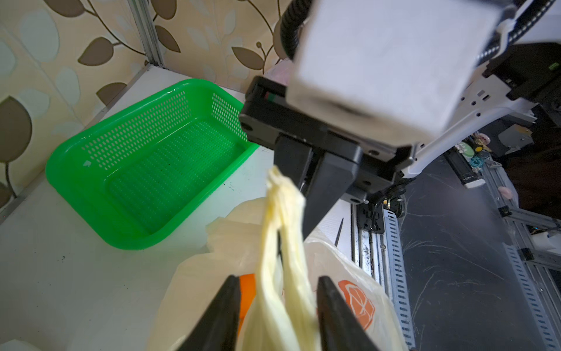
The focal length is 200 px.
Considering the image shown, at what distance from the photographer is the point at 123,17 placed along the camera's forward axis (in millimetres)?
547

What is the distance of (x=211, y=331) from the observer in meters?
0.062

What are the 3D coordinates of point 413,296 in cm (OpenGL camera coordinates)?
(30.5, -25.9, -44.4)

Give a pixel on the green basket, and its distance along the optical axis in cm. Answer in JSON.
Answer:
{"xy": [70, 194], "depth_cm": 33.1}

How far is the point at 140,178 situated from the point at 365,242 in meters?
0.556

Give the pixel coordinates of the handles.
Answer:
(282, 218)

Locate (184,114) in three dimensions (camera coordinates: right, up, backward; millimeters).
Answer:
(-261, 154, -535)

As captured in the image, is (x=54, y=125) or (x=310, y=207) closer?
(x=310, y=207)

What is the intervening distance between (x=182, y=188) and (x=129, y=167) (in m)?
0.133

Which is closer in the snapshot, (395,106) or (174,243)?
(395,106)

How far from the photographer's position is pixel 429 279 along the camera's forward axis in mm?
470

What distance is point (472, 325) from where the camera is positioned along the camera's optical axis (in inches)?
17.17

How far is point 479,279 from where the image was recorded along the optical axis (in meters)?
0.495

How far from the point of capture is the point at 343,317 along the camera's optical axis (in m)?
0.068

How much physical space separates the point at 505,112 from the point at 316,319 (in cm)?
42.1

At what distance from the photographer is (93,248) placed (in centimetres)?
37.5

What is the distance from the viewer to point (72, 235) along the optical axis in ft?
1.241

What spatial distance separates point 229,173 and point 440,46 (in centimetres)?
40.5
